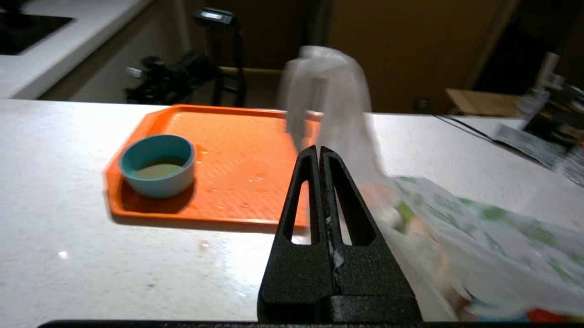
(1) closest to cam between the surface at <412, 124> and the flat orange plastic tray @ <228, 150>?
Solution: the flat orange plastic tray @ <228, 150>
(2) How much farther from the viewer is the surface at <414, 182> than the surface at <208, 305>? Roughly is fine.
Solution: 168 mm
(3) As seen in the photo, which lies farther from the camera: the surface at <529, 183> or the surface at <230, 204>?
Solution: the surface at <529, 183>
(4) Depth of the small teal bowl @ <157, 164> from the viewer? Roughly is fine.
Solution: 508 mm
(5) If I'm looking through this camera, how far away is the surface at <251, 206>? Roughly is fine.
Solution: 468 mm
(6) Is the surface at <125, 189> at less than 200 mm from the camera?
Solution: no
(7) How far apart are the small teal bowl @ <157, 164> and the flat orange plastic tray @ <228, 150> in real space, point to point? Roughly is fine.
Solution: 127 mm
